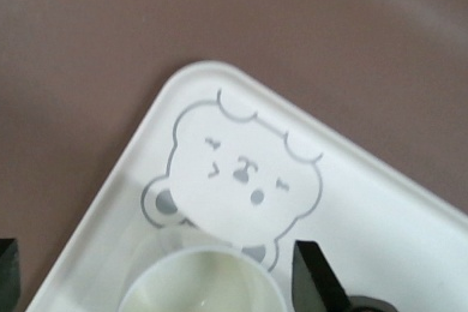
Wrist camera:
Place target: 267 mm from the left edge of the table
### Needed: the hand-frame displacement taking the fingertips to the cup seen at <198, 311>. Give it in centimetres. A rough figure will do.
right by 2, down by 8, forward by 10

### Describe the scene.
A white tray with rounded corners lies on a plain brown surface, with a cartoon animal face drawn on it in grey. A pale, round-rimmed cup is at the bottom of the view, and dark gripper parts show at the lower edges.

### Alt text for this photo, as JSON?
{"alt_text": "A white tray with a cartoon animal face printed on it and a pale cup near its corner, on a brown surface"}

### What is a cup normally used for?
It is normally used for holding drinks.

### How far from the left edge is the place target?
267 mm

